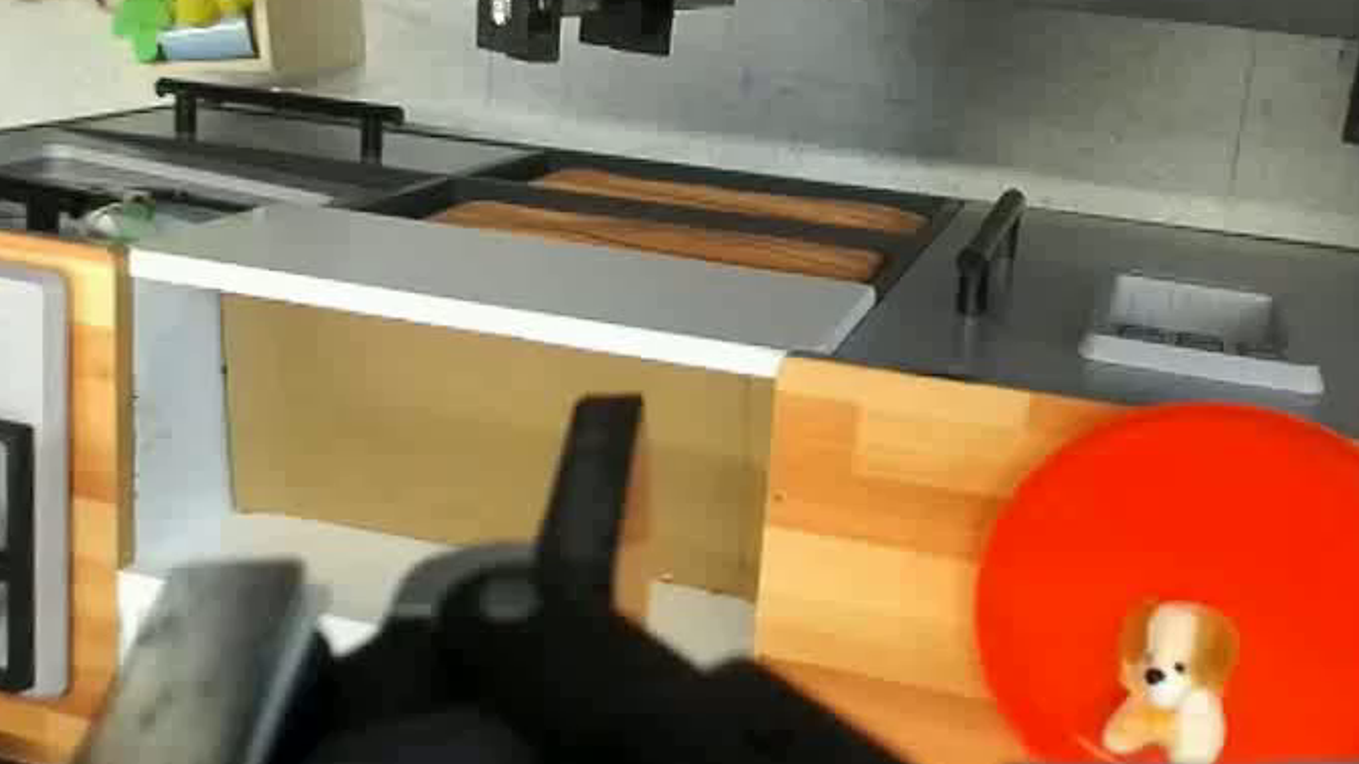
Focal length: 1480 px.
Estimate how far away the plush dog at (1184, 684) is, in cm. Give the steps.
Physical size: about 4.0 cm
Edge pixels: (1119, 673), (1223, 691)
Apparent size = sqrt((1223 - 1119)^2 + (691 - 673)^2) = 106 px
Distance = focal length * physical size / apparent size = 1480 * 4.0 / 106 = 55.8 cm
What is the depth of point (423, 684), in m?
0.113
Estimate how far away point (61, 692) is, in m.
0.810
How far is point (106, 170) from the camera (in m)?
1.050
